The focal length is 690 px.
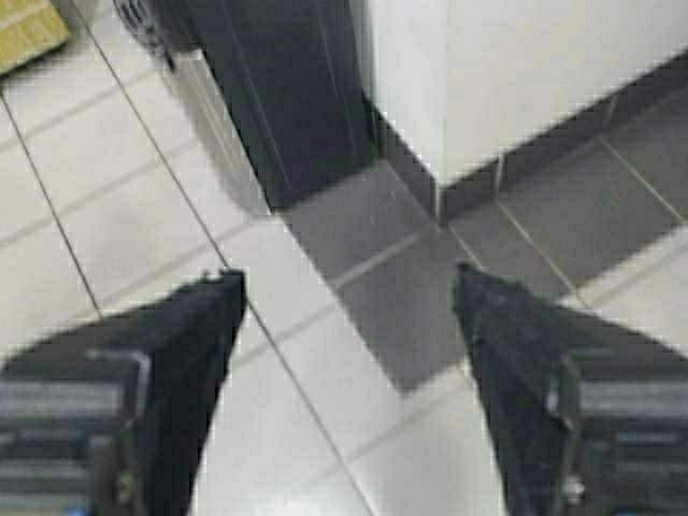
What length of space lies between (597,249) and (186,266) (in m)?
0.86

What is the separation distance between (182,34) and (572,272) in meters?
0.85

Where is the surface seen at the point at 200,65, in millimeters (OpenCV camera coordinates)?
(-269, -271, 1072)

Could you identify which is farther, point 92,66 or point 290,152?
point 92,66

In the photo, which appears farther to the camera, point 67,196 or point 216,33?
point 67,196

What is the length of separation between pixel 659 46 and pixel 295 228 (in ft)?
2.65

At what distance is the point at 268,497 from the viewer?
1.26 meters

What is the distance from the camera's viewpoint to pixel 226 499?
1.26 metres

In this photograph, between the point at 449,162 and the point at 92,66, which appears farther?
the point at 92,66

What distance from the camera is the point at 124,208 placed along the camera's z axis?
5.204 feet

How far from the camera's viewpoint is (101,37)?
1860mm

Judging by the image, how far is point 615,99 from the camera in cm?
139.9

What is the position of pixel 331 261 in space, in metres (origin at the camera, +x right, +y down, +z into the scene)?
(-0.090, 0.045, 1.454)

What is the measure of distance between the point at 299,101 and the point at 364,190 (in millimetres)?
322

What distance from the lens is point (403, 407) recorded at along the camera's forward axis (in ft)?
4.32

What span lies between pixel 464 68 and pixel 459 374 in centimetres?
60.6

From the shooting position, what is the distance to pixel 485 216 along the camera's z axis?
4.773ft

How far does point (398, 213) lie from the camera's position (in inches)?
58.39

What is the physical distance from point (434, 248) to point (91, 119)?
0.93 meters

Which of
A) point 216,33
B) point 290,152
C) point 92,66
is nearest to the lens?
point 216,33

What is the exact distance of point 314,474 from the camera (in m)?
1.27

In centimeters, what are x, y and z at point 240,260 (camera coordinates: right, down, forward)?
(-28.5, 4.3, 148.1)

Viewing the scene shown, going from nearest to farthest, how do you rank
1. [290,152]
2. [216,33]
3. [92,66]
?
1. [216,33]
2. [290,152]
3. [92,66]
